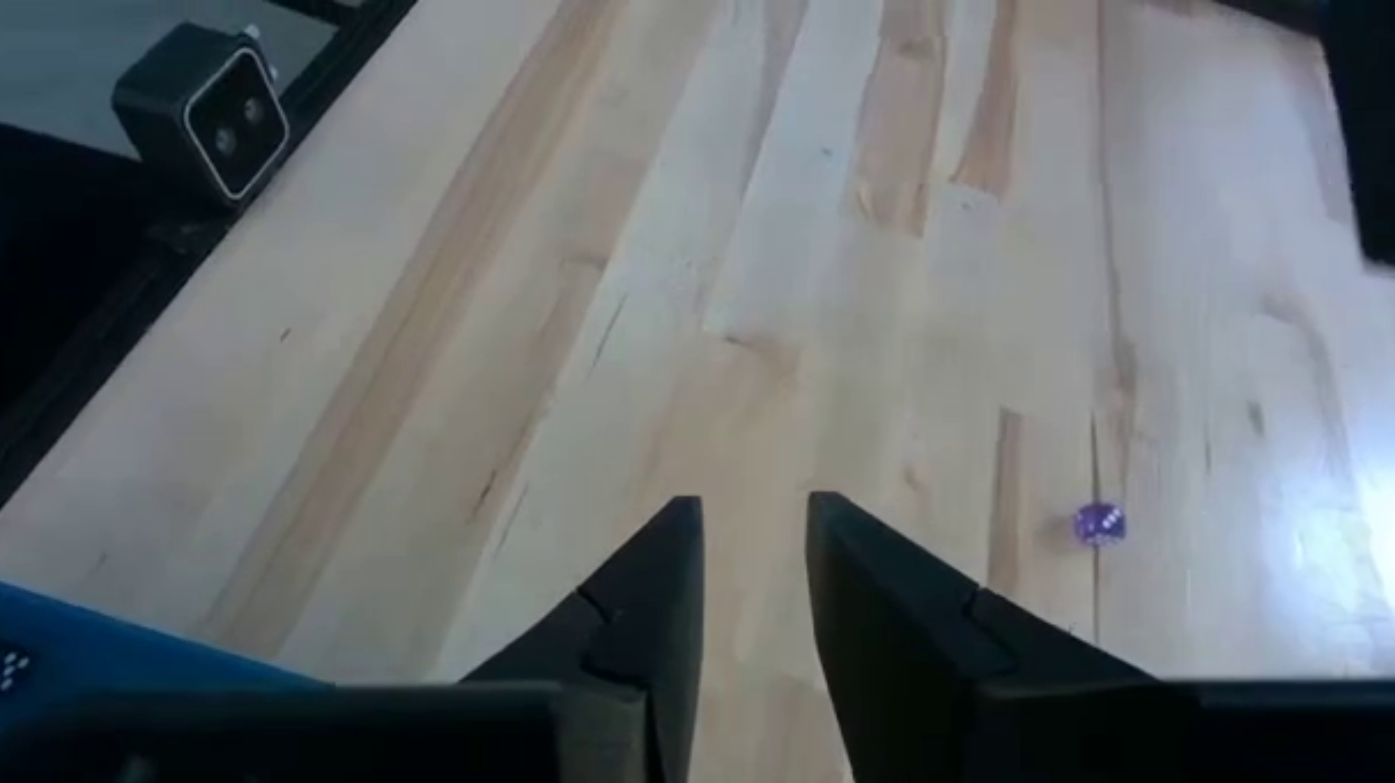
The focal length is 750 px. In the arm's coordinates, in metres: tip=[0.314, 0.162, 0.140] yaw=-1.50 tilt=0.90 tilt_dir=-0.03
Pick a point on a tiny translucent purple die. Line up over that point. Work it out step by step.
Tiny translucent purple die: pixel (1099, 517)
Spot straight below the gripper: (671, 707)
Gap right in the picture ≈ 0.167 m
Gap up in the picture ≈ 0.073 m
Picture right, in the arm's axes = (cos(yaw), sin(yaw)) = (cos(-1.50), sin(-1.50)) = (0.071, -0.997)
Picture up, in the arm's axes = (-sin(yaw), cos(yaw)) = (0.997, 0.071)
Move = gap right × picture right + gap up × picture up = 0.167 × (0.071, -0.997) + 0.073 × (0.997, 0.071) = (0.085, -0.161) m
Target = tip + move = (0.314, 0.162) + (0.085, -0.161) = (0.399, 0.001) m
Distance to move = √(0.085² + (-0.161)²) = 0.182 m
Lined up before moving (within 0.02 m)? 0.182 ≥ 0.02, so no
